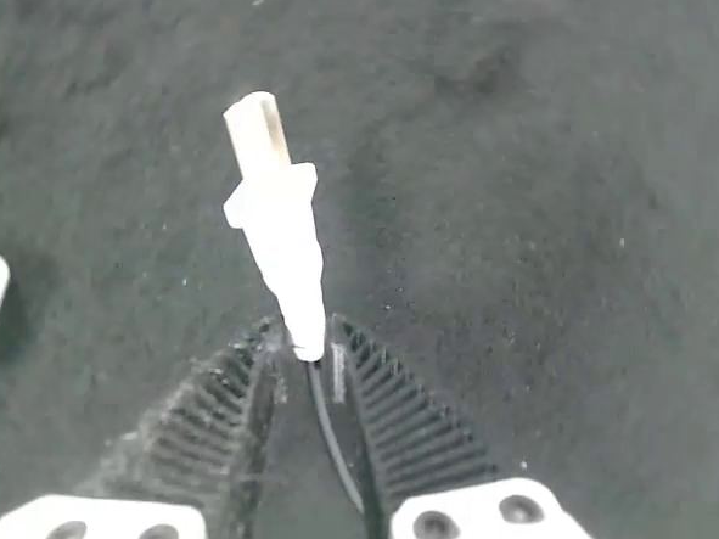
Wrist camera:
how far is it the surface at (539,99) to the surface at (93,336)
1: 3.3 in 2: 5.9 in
2: 5.9 in
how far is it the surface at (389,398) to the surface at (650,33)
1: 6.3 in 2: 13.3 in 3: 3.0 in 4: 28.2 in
1: 6.3 in
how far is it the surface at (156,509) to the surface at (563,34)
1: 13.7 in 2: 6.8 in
2: 6.8 in
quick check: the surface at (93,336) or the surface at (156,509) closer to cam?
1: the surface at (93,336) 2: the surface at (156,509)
2: the surface at (156,509)
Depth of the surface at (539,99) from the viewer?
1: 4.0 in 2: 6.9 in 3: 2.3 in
2: 6.9 in
